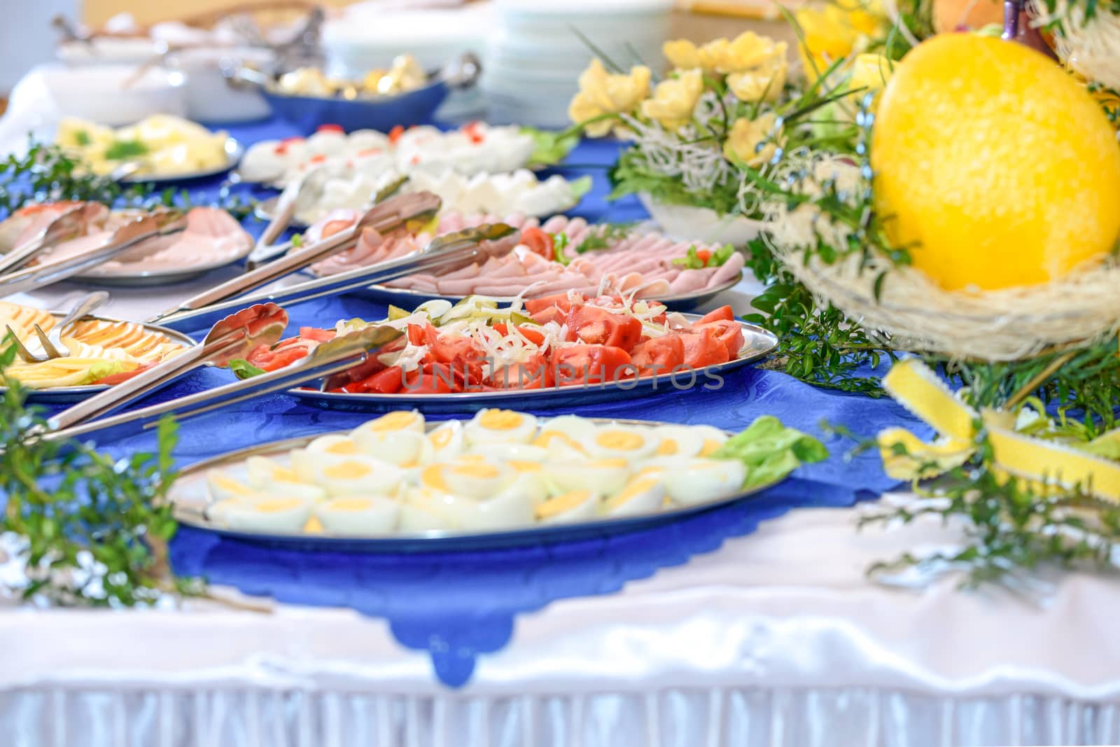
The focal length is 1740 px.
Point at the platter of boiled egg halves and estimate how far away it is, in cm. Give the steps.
Location: (470, 481)
Edge pixels: (169, 494), (796, 463)
Span in the image = √((796 - 169)² + (494 - 463)²) = 628 px
Actual span ≈ 37.4 cm
Depth = focal length · actual span / span in the image = 1740 · 37.4 / 628 = 103.6 cm
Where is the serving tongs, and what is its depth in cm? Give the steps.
Location: (373, 274)
Edge pixels: (162, 324), (518, 233)
Span in the image = √((518 - 162)² + (324 - 233)²) = 367 px
Actual span ≈ 30.5 cm
Depth = focal length · actual span / span in the image = 1740 · 30.5 / 367 = 144.6 cm
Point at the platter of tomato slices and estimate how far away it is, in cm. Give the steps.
Location: (530, 355)
Edge pixels: (252, 369), (776, 341)
Span in the image = √((776 - 252)² + (369 - 341)²) = 525 px
Actual span ≈ 37.7 cm
Depth = focal length · actual span / span in the image = 1740 · 37.7 / 525 = 124.9 cm
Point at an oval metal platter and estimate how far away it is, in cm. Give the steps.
Location: (414, 543)
Edge pixels: (173, 503), (773, 485)
Span in the image = √((773 - 173)² + (503 - 485)²) = 600 px
Actual span ≈ 34.9 cm
Depth = focal length · actual span / span in the image = 1740 · 34.9 / 600 = 101.2 cm
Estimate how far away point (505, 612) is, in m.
0.985
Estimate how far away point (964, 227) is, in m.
1.062
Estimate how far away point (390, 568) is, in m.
1.015
